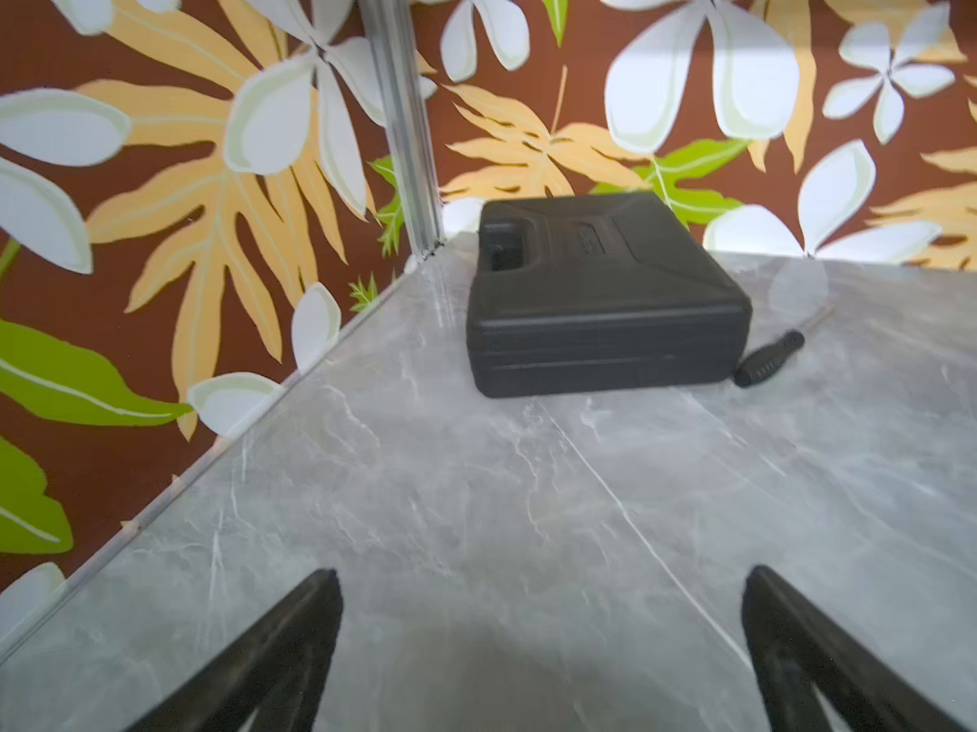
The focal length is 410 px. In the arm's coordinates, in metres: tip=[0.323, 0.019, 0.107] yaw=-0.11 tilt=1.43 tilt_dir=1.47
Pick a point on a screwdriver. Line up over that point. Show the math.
Screwdriver: at (767, 359)
Where the gripper would land: below the picture
Error right in the picture ≈ 0.161 m
Error up in the picture ≈ 0.191 m
Picture right, in the arm's axes = (cos(yaw), sin(yaw)) = (cos(-0.11), sin(-0.11)) = (0.994, -0.110)
Picture up, in the arm's axes = (-sin(yaw), cos(yaw)) = (0.110, 0.994)
Move = error right × picture right + error up × picture up = 0.161 × (0.994, -0.110) + 0.191 × (0.110, 0.994) = (0.181, 0.172) m
Goal = tip + move = (0.323, 0.019) + (0.181, 0.172) = (0.504, 0.191) m
Length of the move = √(0.181² + 0.172²) = 0.250 m
Lined up to begin with (within 0.02 m)? 0.250 ≥ 0.02, so no
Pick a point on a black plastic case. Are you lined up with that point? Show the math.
Black plastic case: at (604, 303)
Where the gripper would land: below the picture
Error right in the picture ≈ 0.041 m
Error up in the picture ≈ 0.184 m
Picture right, in the arm's axes = (cos(yaw), sin(yaw)) = (cos(-0.11), sin(-0.11)) = (0.994, -0.110)
Picture up, in the arm's axes = (-sin(yaw), cos(yaw)) = (0.110, 0.994)
Move = error right × picture right + error up × picture up = 0.041 × (0.994, -0.110) + 0.184 × (0.110, 0.994) = (0.061, 0.178) m
Goal = tip + move = (0.323, 0.019) + (0.061, 0.178) = (0.384, 0.197) m
Length of the move = √(0.061² + 0.178²) = 0.188 m
Lined up (within 0.02 m)? 0.188 ≥ 0.02, so no
